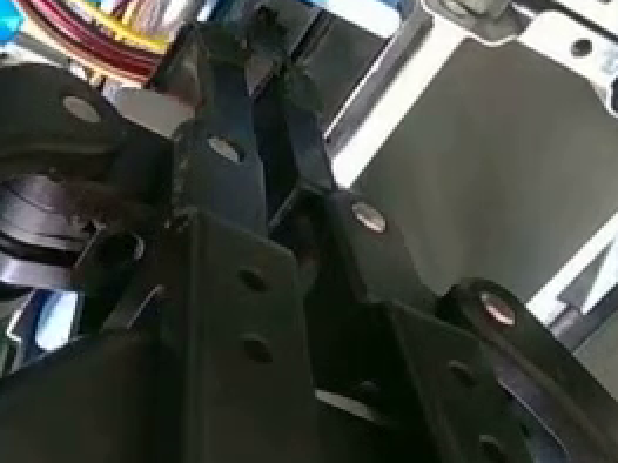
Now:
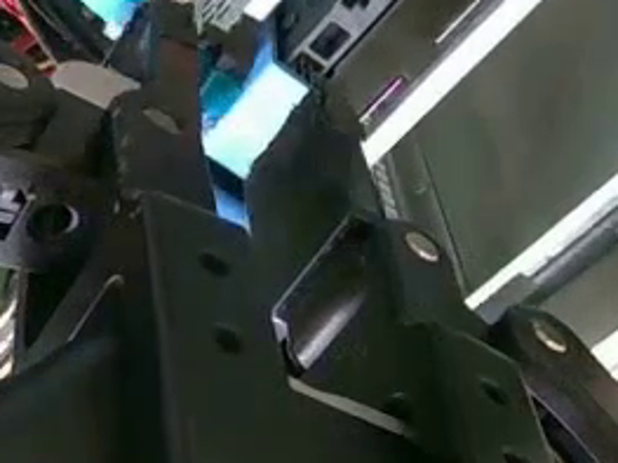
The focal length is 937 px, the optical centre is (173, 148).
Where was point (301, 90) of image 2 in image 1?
hidden
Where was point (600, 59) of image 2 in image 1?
[519, 165]
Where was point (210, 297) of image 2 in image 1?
on the gripper
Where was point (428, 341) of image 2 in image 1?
on the gripper
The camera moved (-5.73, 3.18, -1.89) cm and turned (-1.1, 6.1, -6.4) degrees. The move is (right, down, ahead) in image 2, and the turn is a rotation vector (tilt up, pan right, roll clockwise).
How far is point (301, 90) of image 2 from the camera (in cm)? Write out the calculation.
Match in image 1: hidden, so can't triangulate
Depth ≈ 19.5 cm
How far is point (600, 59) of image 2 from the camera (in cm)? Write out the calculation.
Match in image 1: (519, 165)
Lens distortion: small
Without the rotation = (519, 165) rotated by (1.1, -6.1, 6.4) degrees = (407, 179)
Shift in x = 407 - 600 = -193 px
Pixels from centre = 407 - 173 = 234 px
Depth = (focal length × move right - pixels from centre × move ahead) / shift = (937 × (-5.73) - 234 × (-1.89)) / (-193) = (-5369.01 - (-442.26)) / (-193) = -4926.75 / (-193) = 25.5 cm
